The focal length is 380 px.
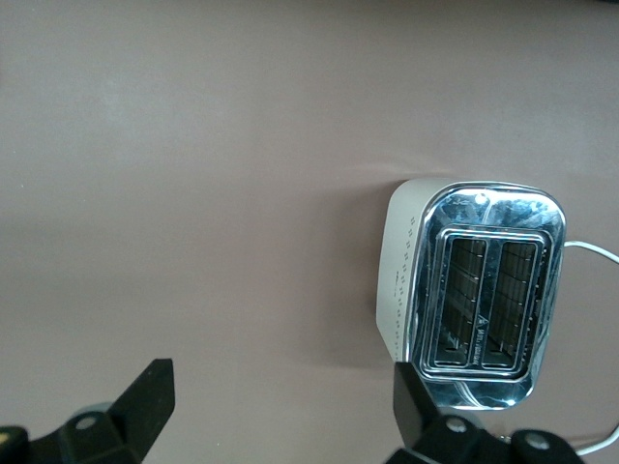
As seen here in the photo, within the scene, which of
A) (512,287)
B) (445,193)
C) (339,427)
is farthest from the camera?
(339,427)

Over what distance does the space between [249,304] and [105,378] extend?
10.17 inches

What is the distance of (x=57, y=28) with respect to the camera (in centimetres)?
49.5

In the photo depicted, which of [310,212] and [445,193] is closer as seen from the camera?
[445,193]

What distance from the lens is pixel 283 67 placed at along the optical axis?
0.510 metres

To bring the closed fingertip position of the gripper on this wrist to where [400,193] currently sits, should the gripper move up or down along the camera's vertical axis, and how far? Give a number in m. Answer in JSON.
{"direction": "up", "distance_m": 0.111}

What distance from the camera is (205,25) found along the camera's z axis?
499mm

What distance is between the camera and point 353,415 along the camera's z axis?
60.0 cm

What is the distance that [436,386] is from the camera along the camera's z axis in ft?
1.302

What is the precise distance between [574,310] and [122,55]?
762mm

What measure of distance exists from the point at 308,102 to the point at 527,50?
0.312 metres

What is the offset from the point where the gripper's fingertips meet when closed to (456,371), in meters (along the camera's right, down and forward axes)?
(0.165, 0.088, 0.233)

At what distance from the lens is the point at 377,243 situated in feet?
1.817

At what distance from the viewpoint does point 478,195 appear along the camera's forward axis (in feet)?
1.184

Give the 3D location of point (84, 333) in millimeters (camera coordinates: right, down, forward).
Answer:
(-348, 154, 568)

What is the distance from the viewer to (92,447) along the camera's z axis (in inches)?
3.74

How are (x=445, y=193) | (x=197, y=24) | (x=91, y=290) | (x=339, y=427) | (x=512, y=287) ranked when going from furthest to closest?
1. (x=339, y=427)
2. (x=91, y=290)
3. (x=197, y=24)
4. (x=512, y=287)
5. (x=445, y=193)

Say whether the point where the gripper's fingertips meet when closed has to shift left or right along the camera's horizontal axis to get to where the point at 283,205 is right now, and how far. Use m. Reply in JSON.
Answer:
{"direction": "left", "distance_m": 0.030}

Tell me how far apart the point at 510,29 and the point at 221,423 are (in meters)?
0.726

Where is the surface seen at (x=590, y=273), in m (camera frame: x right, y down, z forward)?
(0.426, 0.061, 0.567)

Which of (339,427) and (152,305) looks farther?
(339,427)

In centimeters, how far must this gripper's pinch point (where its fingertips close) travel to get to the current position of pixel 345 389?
47.2

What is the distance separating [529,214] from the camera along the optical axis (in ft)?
1.195

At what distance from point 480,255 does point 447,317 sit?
97 millimetres

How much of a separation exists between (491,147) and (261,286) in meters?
0.391

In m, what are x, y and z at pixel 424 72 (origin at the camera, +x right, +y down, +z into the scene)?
(0.155, -0.222, 0.515)

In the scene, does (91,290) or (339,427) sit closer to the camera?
(91,290)
